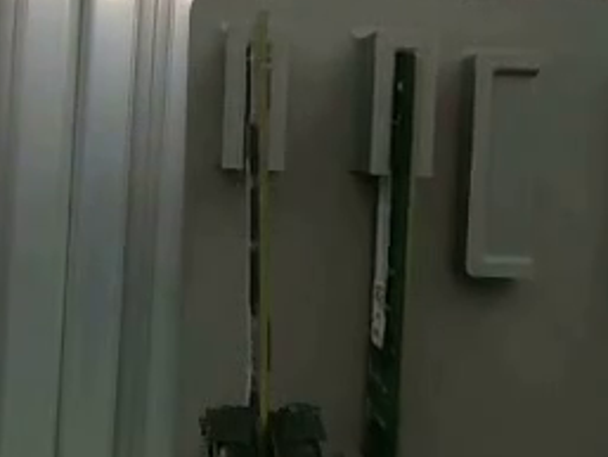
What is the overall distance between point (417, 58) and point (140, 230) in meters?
0.087

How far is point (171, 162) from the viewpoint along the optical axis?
251mm

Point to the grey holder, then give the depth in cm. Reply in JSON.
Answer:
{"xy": [571, 370], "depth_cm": 26.4}

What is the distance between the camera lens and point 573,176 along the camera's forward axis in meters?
0.257

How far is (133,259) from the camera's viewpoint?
253mm

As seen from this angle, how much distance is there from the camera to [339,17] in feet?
0.807

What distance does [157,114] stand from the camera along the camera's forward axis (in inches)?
9.84

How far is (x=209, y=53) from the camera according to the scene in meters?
0.245

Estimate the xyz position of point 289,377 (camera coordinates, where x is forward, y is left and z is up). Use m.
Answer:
(0.253, 0.004, -0.039)

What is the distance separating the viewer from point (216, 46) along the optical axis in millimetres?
245

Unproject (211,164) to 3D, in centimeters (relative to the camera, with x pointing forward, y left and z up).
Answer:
(24.7, 2.5, 1.7)

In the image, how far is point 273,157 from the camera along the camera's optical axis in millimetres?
245

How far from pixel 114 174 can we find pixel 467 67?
0.099m

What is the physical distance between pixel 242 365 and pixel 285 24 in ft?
0.298

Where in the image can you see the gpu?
[263,228]

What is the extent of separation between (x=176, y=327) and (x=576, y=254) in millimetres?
110
